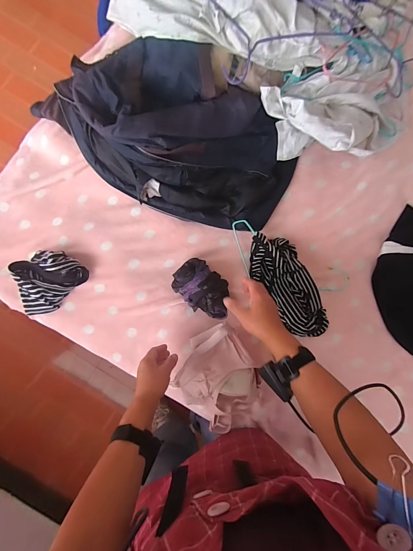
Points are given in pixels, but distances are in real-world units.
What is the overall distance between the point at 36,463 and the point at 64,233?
1021 mm

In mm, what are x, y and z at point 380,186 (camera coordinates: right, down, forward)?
(440, -224, 691)

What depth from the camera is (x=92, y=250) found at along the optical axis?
2.072 feet

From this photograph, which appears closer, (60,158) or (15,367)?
(60,158)

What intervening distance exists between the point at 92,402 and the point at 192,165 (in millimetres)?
1087

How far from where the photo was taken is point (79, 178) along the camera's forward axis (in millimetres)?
661

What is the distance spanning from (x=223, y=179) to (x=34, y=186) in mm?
465

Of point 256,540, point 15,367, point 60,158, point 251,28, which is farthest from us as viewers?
point 15,367

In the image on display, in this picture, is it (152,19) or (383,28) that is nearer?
(152,19)

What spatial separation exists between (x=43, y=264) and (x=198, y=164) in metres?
0.394

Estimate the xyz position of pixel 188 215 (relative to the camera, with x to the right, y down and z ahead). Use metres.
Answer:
(-0.041, -0.136, 0.625)

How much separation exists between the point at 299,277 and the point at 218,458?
16.43 inches

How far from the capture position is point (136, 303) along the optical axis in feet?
2.132

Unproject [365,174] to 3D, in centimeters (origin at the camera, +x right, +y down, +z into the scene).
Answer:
(40.4, -25.5, 69.4)

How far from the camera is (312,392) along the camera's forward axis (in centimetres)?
42.4

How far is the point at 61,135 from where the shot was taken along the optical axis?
0.669 m

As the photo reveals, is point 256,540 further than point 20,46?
No

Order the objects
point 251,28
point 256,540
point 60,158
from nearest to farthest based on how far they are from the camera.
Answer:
1. point 256,540
2. point 251,28
3. point 60,158

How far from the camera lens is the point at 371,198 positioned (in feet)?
2.261

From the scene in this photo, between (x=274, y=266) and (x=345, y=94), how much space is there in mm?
418

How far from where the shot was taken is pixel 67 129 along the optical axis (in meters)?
0.654

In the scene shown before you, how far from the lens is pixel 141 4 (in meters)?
0.592

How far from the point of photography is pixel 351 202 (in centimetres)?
68.8
